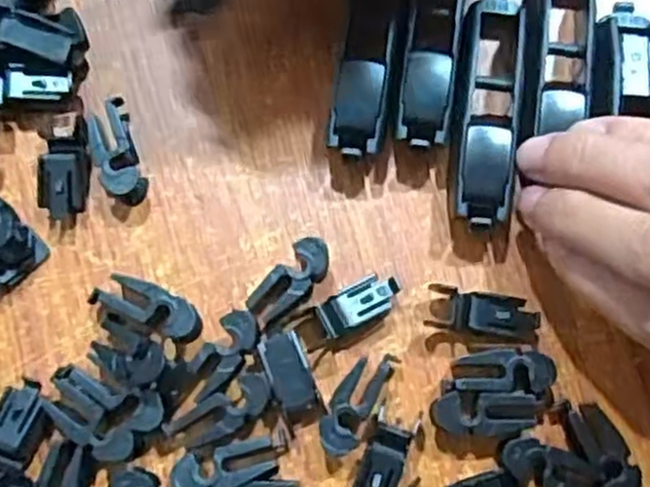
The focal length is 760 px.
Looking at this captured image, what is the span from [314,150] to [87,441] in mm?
100

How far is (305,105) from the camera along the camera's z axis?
0.226 m

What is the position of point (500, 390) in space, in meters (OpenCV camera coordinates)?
(0.046, 0.038, 0.196)

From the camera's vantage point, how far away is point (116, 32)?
0.232 metres

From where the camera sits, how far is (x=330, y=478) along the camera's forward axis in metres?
0.203

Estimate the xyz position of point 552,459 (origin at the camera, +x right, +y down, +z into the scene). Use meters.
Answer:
(0.058, 0.056, 0.193)

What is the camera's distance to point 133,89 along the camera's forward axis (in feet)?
0.752

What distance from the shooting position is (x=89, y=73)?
23.1 centimetres

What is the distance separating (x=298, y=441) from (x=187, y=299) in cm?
5.0

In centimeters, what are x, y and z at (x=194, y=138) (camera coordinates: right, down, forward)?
(-3.8, -3.1, 22.5)

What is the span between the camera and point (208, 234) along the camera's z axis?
8.64 inches

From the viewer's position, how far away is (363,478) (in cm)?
19.6

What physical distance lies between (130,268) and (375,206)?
7.2 cm

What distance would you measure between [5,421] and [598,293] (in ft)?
0.507

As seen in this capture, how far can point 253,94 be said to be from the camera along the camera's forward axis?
22.8cm

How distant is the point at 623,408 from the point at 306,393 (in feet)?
0.284

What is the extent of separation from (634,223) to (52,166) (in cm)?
15.5

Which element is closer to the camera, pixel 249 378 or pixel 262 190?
pixel 249 378

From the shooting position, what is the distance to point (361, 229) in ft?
0.715

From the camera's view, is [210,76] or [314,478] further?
[210,76]
